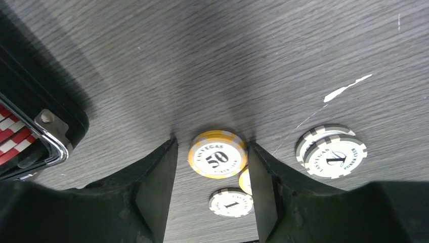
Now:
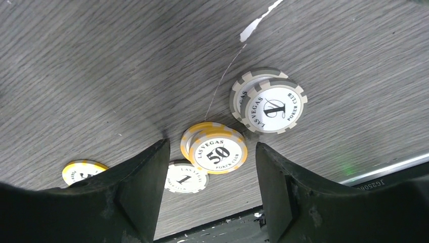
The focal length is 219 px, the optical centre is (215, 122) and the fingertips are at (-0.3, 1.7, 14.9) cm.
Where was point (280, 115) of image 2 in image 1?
[338, 164]
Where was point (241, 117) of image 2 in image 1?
[304, 161]
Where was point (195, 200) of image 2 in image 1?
[232, 223]
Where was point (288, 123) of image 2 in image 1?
[343, 171]
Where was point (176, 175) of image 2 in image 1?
[226, 200]
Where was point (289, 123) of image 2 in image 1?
[344, 171]
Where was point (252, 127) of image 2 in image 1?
[311, 171]
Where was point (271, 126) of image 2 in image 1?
[328, 172]
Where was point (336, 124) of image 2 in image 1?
[382, 175]
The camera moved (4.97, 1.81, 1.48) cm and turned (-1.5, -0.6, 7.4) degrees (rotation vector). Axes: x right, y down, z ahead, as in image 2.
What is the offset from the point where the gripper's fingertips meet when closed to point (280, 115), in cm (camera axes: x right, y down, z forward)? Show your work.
Match in image 1: (338, 164)
Lens distortion: small
With the camera's turn undone = (338, 164) rotated by (1.5, 0.6, -7.4) degrees = (345, 142)
Disparity in x = 345 − 280 = 65 px
Pixels from centre = 345 − 215 = 130 px
Depth = (focal length × move right − pixels from centre × move ahead) ÷ disparity = (219 × 4.97 − 130 × 1.48) ÷ 65 = (1088.43 − 192.4) ÷ 65 = 896.03 ÷ 65 = 13.8 cm
Right of the camera = (x − centre x) × depth ÷ focal length = (280 − 215) × 13.8 ÷ 219 = 4.1 cm
Down from the camera = (y − centre y) × depth ÷ focal length = (115 − 122) × 13.8 ÷ 219 = -0.4 cm
From the fingertips = (right, down, depth) − fingertips = (4.1, -0.4, 13.8) − (-0.3, 1.7, 14.9) = (4.4, -2.1, -1.1) cm
Between the fingers? no
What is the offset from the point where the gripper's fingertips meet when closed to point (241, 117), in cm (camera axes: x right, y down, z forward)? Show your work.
Match in image 1: (304, 161)
Lens distortion: small
With the camera's turn undone = (304, 161) rotated by (1.5, 0.6, -7.4) degrees = (310, 143)
Disparity in x = 310 − 241 = 69 px
Pixels from centre = 310 − 215 = 95 px
Depth = (focal length × move right − pixels from centre × move ahead) ÷ disparity = (219 × 4.97 − 95 × 1.48) ÷ 69 = (1088.43 − 140.6) ÷ 69 = 947.83 ÷ 69 = 13.7 cm
Right of the camera = (x − centre x) × depth ÷ focal length = (241 − 215) × 13.7 ÷ 219 = 1.6 cm
Down from the camera = (y − centre y) × depth ÷ focal length = (117 − 122) × 13.7 ÷ 219 = -0.3 cm
From the fingertips = (right, down, depth) − fingertips = (1.6, -0.3, 13.7) − (-0.3, 1.7, 14.9) = (1.9, -2.0, -1.2) cm
Between the fingers? no
